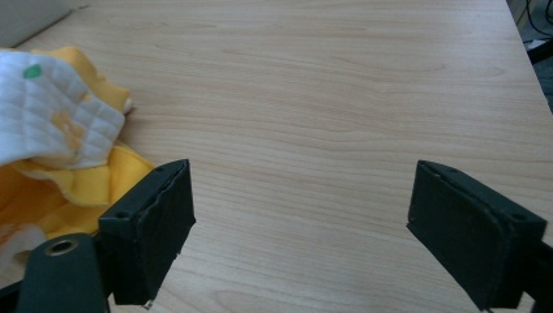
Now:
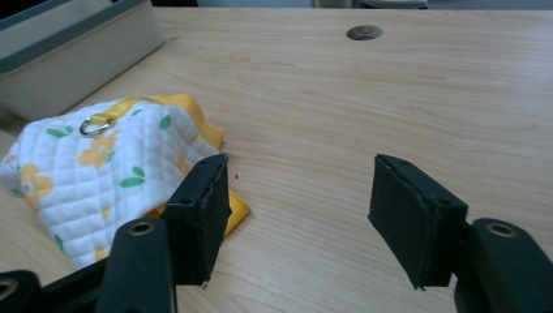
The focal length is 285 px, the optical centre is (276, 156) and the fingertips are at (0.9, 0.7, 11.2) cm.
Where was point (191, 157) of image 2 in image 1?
[81, 117]
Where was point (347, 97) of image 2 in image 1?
[269, 52]
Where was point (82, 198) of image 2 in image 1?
out of view
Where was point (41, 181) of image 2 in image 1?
out of view
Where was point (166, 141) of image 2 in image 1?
[32, 92]
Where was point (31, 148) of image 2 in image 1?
out of view
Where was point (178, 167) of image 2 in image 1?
[53, 124]
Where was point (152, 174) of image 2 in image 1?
[3, 126]
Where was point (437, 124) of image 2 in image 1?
[357, 71]
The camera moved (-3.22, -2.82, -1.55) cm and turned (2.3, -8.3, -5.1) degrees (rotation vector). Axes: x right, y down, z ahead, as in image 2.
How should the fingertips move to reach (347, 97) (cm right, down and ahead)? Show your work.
Same point in image 1: (269, 52)
Lens distortion: small
Without the rotation = (269, 52) rotated by (-2.3, 8.3, 5.1) degrees = (319, 66)
Parallax in y = 66 - 97 = -31 px
Pixels from centre = 66 - 156 = -90 px
Depth = (focal length · move down - pixels from centre · move ahead) / parallax = (285 · (-2.82) - (-90) · (-1.55)) / (-31) = (-803.7 - 139.5) / (-31) = -943.2 / (-31) = 30.4 cm
Right of the camera = (x - centre x) · depth / focal length = (347 - 276) · 30.4 / 285 = 7.6 cm
Down from the camera = (y - centre y) · depth / focal length = (97 - 156) · 30.4 / 285 = -6.3 cm
Offset = (right, down, depth) - fingertips = (7.6, -6.3, 30.4) - (0.9, 0.7, 11.2) = (6.7, -7.0, 19.2) cm
Would the fingertips close on that exact spot? no
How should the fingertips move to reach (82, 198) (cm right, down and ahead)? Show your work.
Same point in image 1: out of view, so can't triangulate
Depth ≈ 16.7 cm
Right of the camera = (x - centre x) · depth / focal length = (82 - 276) · 16.7 / 285 = -11.4 cm
Down from the camera = (y - centre y) · depth / focal length = (198 - 156) · 16.7 / 285 = 2.5 cm
Offset = (right, down, depth) - fingertips = (-11.4, 2.5, 16.7) - (0.9, 0.7, 11.2) = (-12.3, 1.8, 5.5) cm
Would the fingertips close on that exact spot? no
